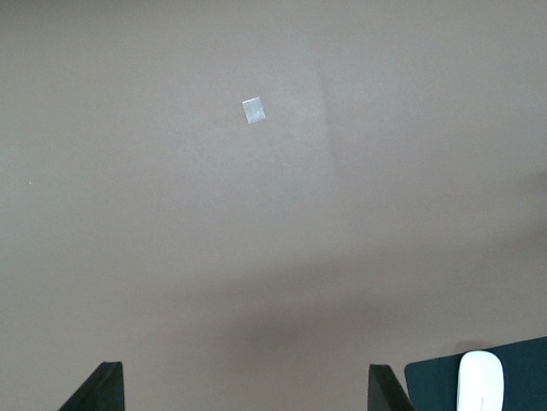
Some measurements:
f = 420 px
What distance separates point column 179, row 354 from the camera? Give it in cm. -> Looks like 57.3 cm.
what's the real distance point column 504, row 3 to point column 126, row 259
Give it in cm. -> About 59.7 cm.
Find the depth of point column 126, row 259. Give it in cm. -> Roughly 56.8 cm.
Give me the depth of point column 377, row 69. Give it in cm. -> Its depth is about 54.0 cm.
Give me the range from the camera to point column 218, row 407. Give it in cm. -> I'd say 57.5 cm.
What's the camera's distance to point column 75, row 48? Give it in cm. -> Around 55.4 cm.
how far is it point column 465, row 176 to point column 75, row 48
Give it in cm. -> They're about 54.3 cm apart.
